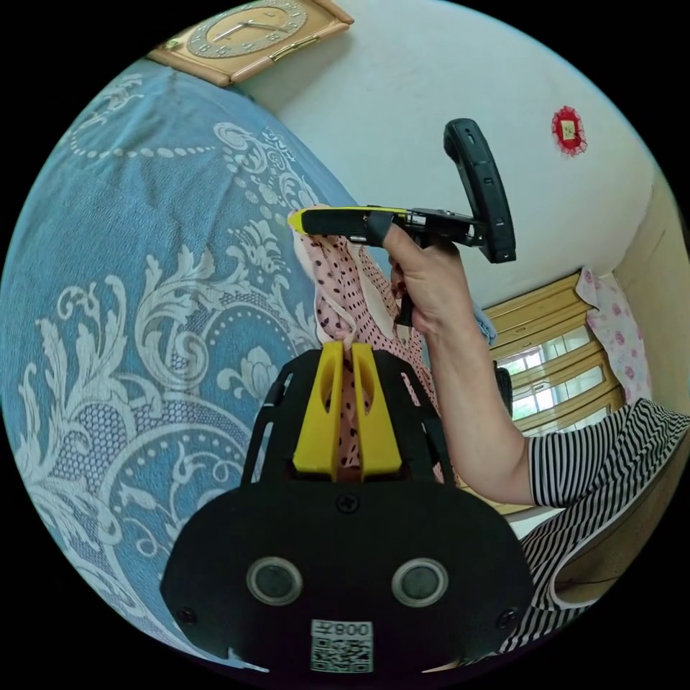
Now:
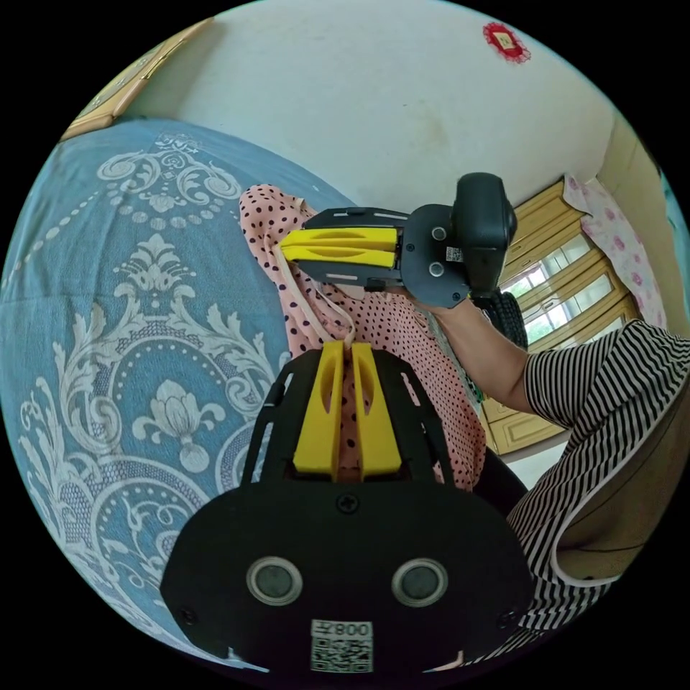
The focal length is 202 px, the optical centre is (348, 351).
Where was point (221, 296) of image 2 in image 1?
[306, 298]
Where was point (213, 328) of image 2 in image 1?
[298, 321]
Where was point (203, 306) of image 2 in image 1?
[294, 300]
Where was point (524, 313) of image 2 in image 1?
[514, 390]
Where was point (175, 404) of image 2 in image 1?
[261, 369]
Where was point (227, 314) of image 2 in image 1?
[308, 314]
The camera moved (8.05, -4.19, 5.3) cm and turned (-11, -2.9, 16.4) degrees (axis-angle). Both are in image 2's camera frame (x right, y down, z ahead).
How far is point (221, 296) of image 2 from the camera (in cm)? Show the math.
Match in image 1: (306, 298)
Lens distortion: too large to triangulate
Depth ≈ 21.0 cm
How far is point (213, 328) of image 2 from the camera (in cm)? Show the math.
Match in image 1: (298, 321)
Lens distortion: too large to triangulate
Depth ≈ 18.8 cm
